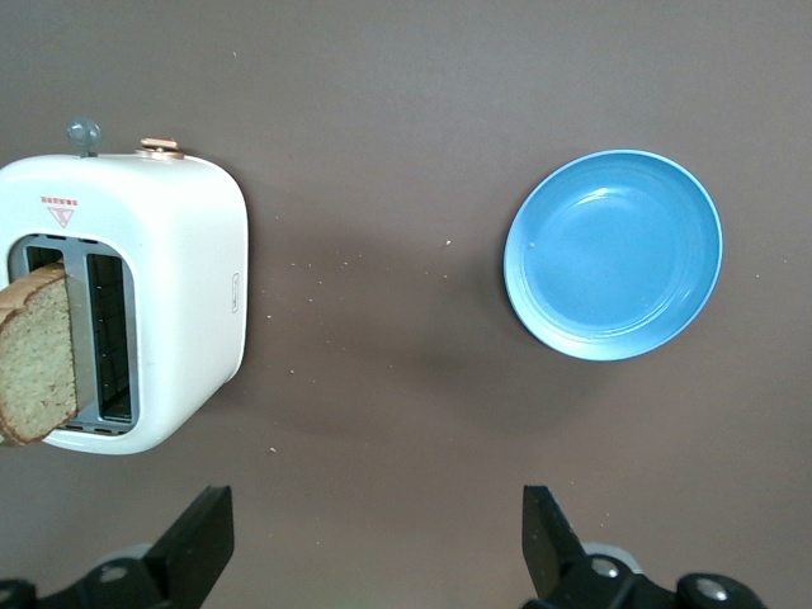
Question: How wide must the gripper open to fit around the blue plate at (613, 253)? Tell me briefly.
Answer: About 19.5 centimeters, judging by the image.

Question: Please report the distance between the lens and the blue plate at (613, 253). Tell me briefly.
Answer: 47.0 centimeters or so.

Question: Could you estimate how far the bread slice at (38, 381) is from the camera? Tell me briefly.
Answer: Roughly 32.4 centimeters from the viewpoint.

